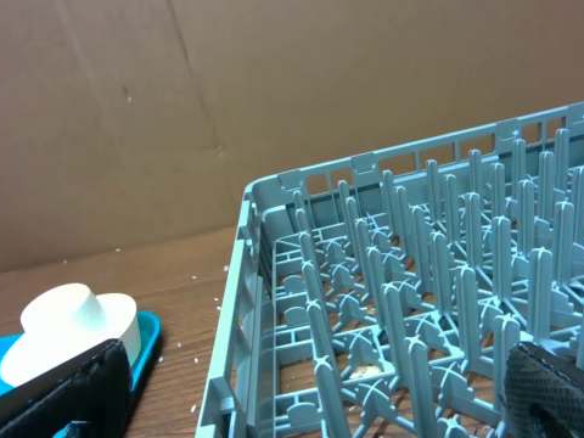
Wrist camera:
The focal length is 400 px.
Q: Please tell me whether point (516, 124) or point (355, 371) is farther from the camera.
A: Point (516, 124).
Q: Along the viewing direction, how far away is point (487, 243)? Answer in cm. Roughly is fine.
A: About 38 centimeters.
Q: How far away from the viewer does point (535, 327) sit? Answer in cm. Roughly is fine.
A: About 28 centimeters.
